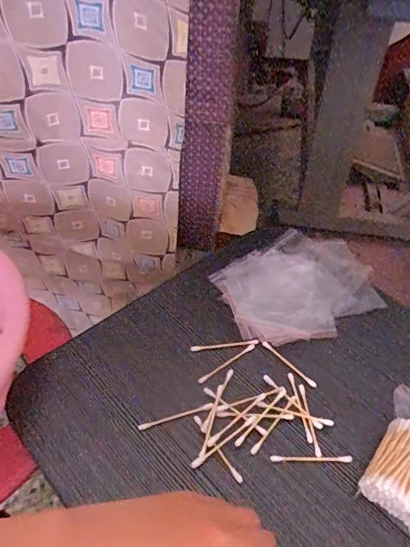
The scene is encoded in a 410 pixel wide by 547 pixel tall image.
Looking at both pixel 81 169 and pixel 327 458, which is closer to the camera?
pixel 327 458

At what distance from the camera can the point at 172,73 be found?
48.5 centimetres

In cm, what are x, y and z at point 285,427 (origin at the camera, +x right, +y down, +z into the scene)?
(7.3, 13.9, 36.9)

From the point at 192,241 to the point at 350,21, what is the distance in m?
0.499

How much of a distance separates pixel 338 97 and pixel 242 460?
0.903 metres

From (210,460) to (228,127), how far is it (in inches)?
15.53

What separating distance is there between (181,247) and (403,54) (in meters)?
1.677

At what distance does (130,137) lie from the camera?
0.535 meters

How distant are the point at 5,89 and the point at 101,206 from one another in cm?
18.3

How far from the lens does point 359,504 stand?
1.067 feet

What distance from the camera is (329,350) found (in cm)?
42.9

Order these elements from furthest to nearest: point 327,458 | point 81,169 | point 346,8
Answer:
point 346,8 → point 81,169 → point 327,458

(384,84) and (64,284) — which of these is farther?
(384,84)

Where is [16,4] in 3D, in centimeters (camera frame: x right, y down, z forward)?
(-17.8, -25.3, 42.4)

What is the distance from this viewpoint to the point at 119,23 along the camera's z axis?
0.456 meters

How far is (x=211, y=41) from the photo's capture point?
0.462m

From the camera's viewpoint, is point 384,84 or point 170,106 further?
point 384,84

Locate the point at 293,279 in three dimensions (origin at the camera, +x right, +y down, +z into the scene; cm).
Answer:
(10.2, 0.7, 48.2)

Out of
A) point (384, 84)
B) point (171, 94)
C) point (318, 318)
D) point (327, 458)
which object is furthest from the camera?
point (384, 84)

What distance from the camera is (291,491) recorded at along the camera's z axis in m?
0.335

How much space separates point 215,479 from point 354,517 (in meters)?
0.114

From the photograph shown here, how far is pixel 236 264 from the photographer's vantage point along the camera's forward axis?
1.662ft

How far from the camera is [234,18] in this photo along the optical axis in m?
0.453
